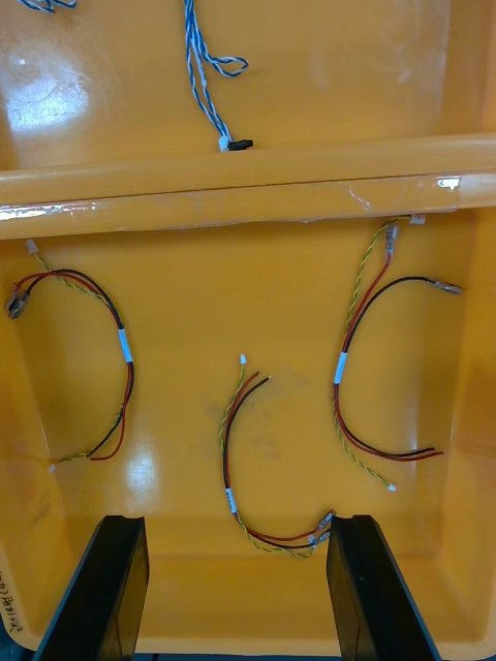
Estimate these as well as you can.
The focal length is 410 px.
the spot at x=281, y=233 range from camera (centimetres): 25.0
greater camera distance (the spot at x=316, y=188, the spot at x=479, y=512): spot at x=479, y=512
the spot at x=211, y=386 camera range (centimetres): 28.6
